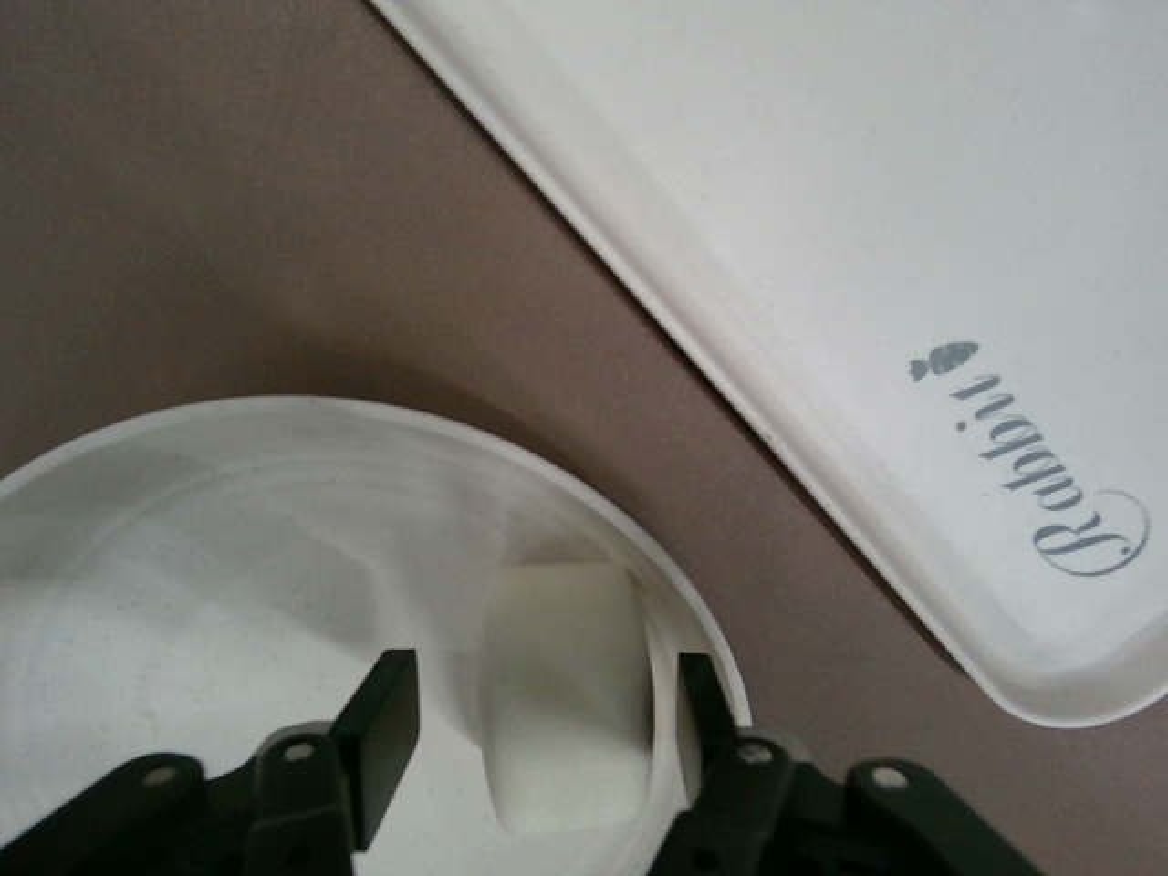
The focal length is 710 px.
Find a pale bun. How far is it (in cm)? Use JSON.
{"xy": [566, 712], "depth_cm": 14.4}
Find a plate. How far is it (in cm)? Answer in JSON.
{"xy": [219, 548], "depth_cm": 16.5}
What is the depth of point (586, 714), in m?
0.144
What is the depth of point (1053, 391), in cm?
17.2
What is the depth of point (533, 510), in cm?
16.9
